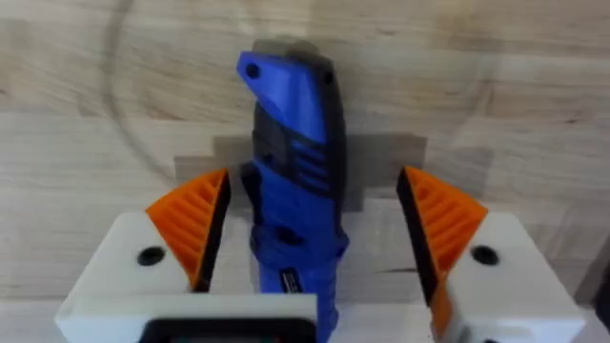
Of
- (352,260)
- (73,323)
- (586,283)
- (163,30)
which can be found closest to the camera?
(73,323)

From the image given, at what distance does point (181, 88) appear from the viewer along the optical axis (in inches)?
7.28

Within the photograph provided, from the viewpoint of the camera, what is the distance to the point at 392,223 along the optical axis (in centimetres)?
23.1

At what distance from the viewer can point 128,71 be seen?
18.0cm

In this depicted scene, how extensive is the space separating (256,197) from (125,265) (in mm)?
67

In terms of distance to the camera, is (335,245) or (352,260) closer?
(335,245)

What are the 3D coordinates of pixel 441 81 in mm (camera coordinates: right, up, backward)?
(73, 47, -192)

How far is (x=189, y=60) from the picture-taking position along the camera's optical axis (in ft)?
0.588

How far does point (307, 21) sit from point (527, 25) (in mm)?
115

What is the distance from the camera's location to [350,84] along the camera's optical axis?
0.189 meters

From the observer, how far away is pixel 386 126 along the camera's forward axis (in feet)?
0.659

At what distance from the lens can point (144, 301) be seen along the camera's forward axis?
0.394 feet

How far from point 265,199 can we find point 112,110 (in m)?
0.097

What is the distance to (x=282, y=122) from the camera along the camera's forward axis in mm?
159

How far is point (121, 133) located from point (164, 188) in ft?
0.128

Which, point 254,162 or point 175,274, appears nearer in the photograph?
point 175,274

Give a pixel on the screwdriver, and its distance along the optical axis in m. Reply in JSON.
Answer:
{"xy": [290, 181], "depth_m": 0.170}

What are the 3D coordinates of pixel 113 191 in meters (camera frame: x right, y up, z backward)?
(-0.117, -0.015, -0.209)
